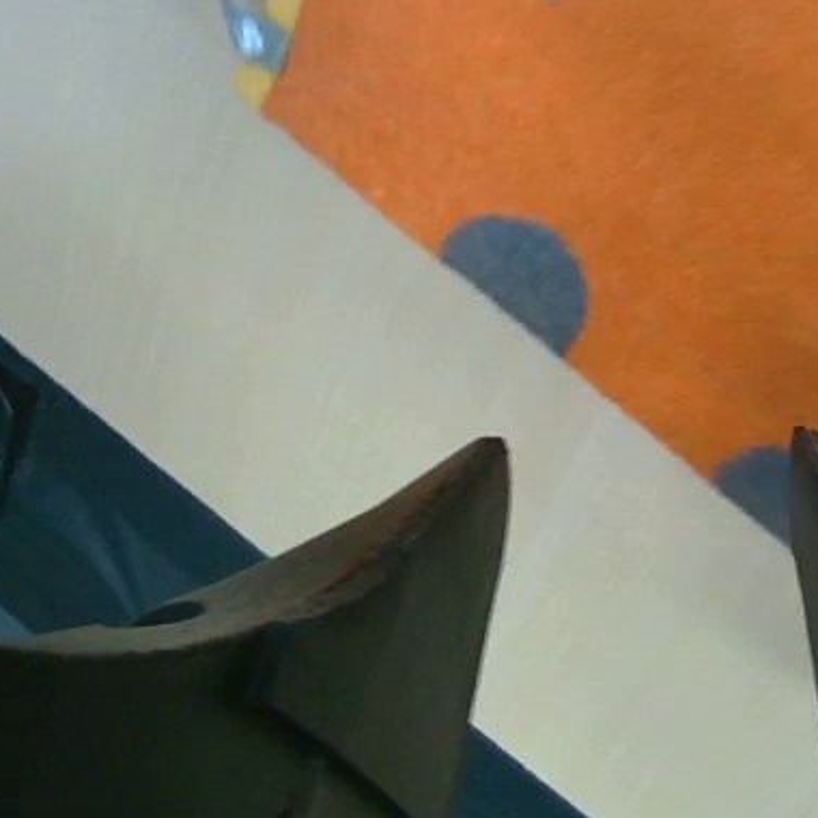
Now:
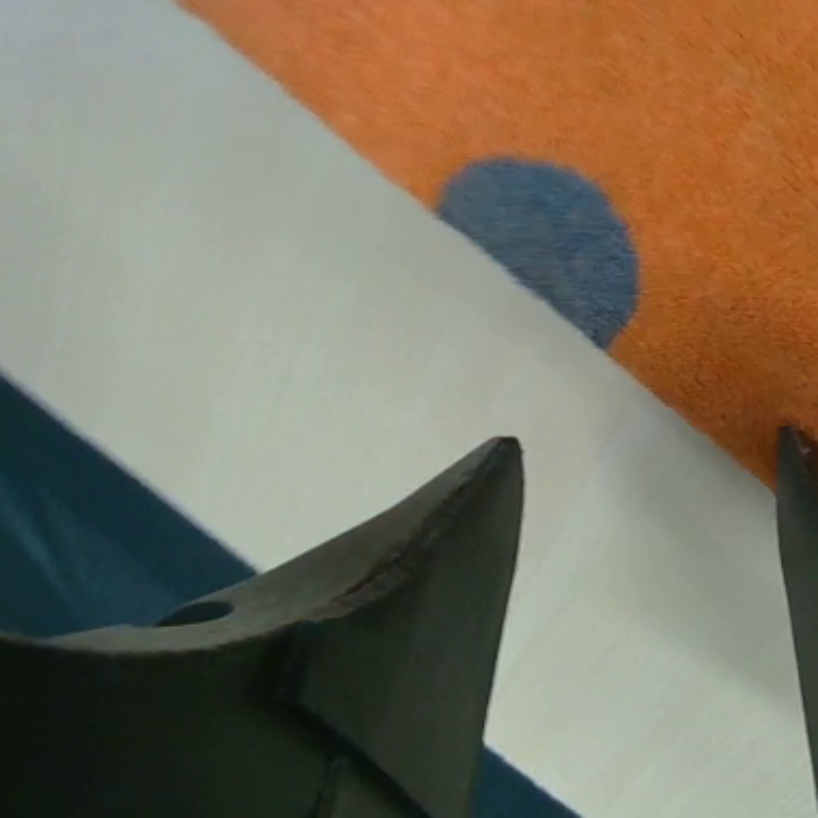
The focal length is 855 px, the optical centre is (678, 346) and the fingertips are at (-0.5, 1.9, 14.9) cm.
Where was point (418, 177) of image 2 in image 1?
[427, 232]
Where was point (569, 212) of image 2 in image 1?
[537, 254]
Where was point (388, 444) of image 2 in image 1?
[406, 454]
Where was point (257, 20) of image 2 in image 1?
[317, 125]
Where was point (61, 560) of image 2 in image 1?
[127, 574]
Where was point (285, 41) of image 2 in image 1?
[336, 139]
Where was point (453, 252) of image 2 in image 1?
[451, 288]
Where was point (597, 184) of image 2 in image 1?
[557, 233]
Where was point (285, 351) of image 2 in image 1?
[324, 382]
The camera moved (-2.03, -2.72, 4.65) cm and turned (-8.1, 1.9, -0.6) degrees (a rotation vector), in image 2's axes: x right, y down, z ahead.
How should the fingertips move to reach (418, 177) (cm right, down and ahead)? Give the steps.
Same point in image 1: (427, 232)
Lens distortion: small
Corrected for the turn = (427, 232) rotated by (8.1, -1.9, 0.6) degrees = (390, 101)
Parallax in y = 101 - 177 = -76 px
Pixels from centre = 101 - 346 = -245 px
Depth = (focal length * move down - pixels from centre * move ahead) / parallax = (855 * (-2.72) - (-245) * 4.65) / (-76) = (-2325.6 - (-1139.25)) / (-76) = -1186.35 / (-76) = 15.6 cm
Right of the camera = (x - centre x) * depth / focal length = (418 - 678) * 15.6 / 855 = -4.7 cm
Down from the camera = (y - centre y) * depth / focal length = (177 - 346) * 15.6 / 855 = -3.1 cm
From the fingertips = (right, down, depth) - fingertips = (-4.7, -3.1, 15.6) - (-0.5, 1.9, 14.9) = (-4.2, -5.0, 0.7) cm
Is that point where the fingertips would close? no
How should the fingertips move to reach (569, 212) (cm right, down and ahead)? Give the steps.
Same point in image 1: (537, 254)
Lens distortion: small
Corrected for the turn = (537, 254) rotated by (8.1, -1.9, 0.6) degrees = (505, 126)
Parallax in y = 126 - 212 = -86 px
Pixels from centre = 126 - 346 = -220 px
Depth = (focal length * move down - pixels from centre * move ahead) / parallax = (855 * (-2.72) - (-220) * 4.65) / (-86) = (-2325.6 - (-1023)) / (-86) = -1302.6 / (-86) = 15.1 cm
Right of the camera = (x - centre x) * depth / focal length = (569 - 678) * 15.1 / 855 = -1.9 cm
Down from the camera = (y - centre y) * depth / focal length = (212 - 346) * 15.1 / 855 = -2.4 cm
From the fingertips = (right, down, depth) - fingertips = (-1.9, -2.4, 15.1) - (-0.5, 1.9, 14.9) = (-1.4, -4.3, 0.2) cm
Is that point where the fingertips would close? no
